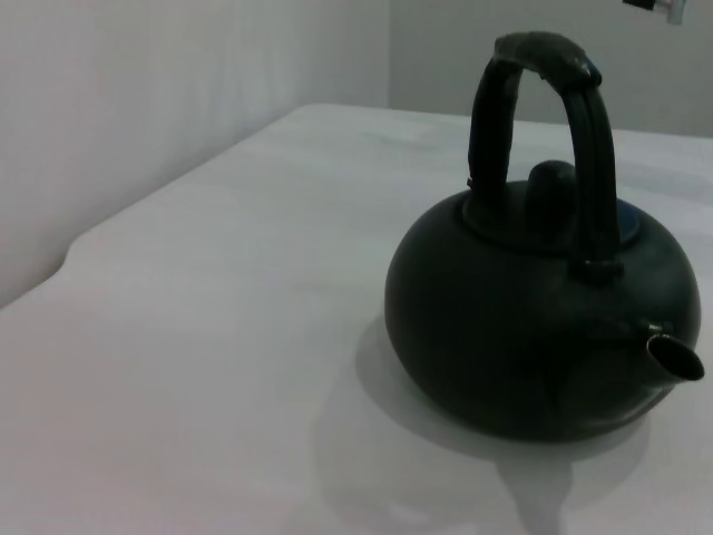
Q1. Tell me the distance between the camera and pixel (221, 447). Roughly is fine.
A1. 293 mm

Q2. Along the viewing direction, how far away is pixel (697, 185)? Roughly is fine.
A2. 548 mm

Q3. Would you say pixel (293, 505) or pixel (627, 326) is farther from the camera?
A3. pixel (293, 505)

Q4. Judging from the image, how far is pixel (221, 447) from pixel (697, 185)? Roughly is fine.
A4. 444 mm

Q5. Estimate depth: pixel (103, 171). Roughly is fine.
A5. 496 mm

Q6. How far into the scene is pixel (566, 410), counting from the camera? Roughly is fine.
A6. 249 mm

